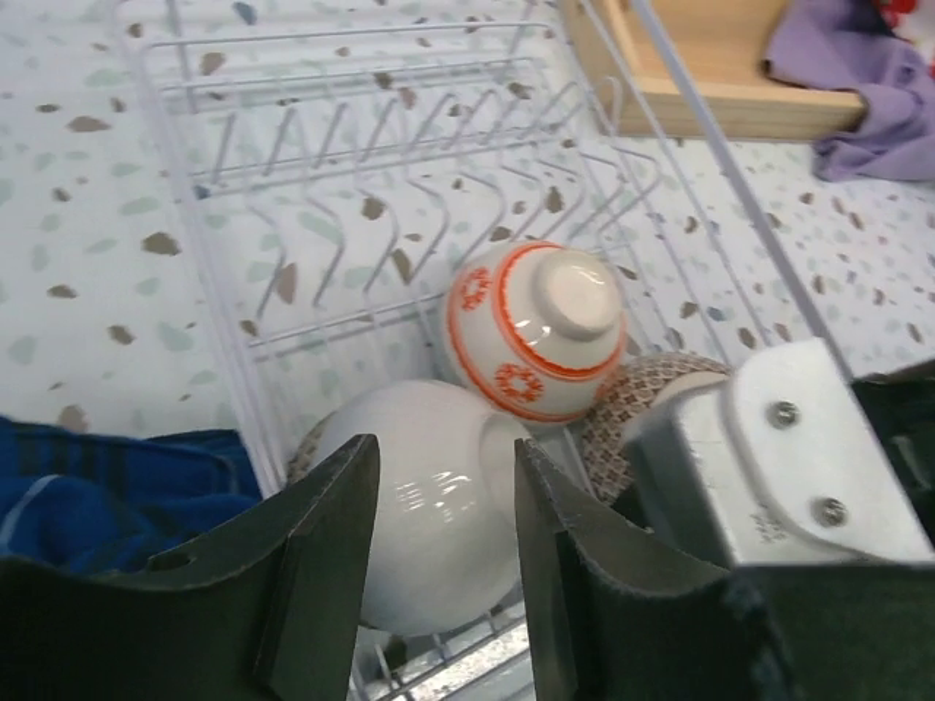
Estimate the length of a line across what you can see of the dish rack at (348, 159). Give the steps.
Physical size ≈ 32.7 cm
Edge pixels: (189, 248), (702, 104)
Size in the image = √((702 − 189)² + (248 − 104)²) = 533 px
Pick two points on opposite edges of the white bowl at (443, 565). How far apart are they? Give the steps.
Physical size ≈ 10.6 cm
Edge pixels: (402, 382), (472, 620)
Size in the image = √((472 − 402)² + (620 − 382)²) = 248 px
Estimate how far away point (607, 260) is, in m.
0.432
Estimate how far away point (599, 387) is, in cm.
31.2
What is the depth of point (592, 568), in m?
0.069
